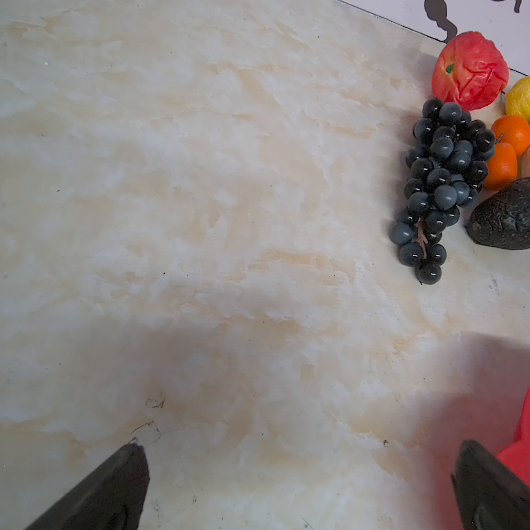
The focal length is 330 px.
1. If the dark fruit @ (429, 269) were moved to the opposite side of the gripper, would it then be to the left of the gripper from the camera's view?
Yes.
2. On a round trip from its current spot to the dark fruit @ (429, 269) and back, does the gripper's outbound leg head left in the camera view?
No.
